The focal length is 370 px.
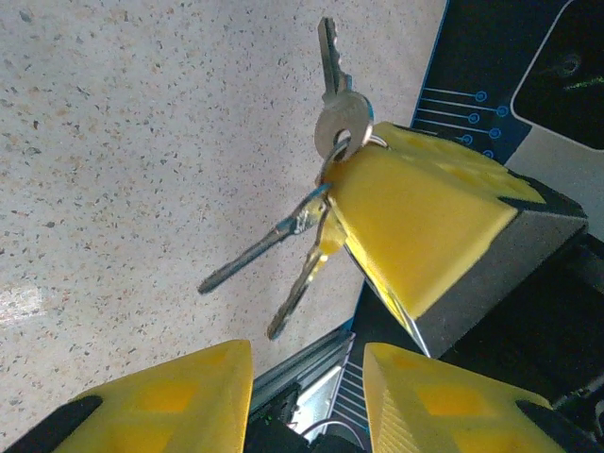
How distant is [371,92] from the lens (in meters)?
0.449

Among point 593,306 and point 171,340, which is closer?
point 593,306

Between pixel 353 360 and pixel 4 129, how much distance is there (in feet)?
2.225

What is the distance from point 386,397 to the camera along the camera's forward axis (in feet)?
0.227

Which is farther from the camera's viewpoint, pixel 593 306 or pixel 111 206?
pixel 111 206

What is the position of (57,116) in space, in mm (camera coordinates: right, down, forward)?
(-113, -50, 167)

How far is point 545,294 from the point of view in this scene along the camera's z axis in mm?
117

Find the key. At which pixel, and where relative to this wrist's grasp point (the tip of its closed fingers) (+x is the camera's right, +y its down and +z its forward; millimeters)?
(335, 109), offset (6, -61, -10)

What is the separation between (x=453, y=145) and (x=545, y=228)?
0.040m

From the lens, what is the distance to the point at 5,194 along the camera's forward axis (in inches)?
6.28

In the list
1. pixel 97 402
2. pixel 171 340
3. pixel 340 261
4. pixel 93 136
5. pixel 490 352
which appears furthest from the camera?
pixel 340 261

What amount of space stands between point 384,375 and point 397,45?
0.495m

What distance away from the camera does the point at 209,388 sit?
6.7cm

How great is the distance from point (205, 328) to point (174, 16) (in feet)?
0.760

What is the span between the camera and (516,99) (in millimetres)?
138

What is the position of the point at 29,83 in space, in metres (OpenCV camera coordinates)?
(-0.116, -0.061, 0.155)

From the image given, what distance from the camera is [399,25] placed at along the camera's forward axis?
46.2cm

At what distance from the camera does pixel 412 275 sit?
0.084 meters
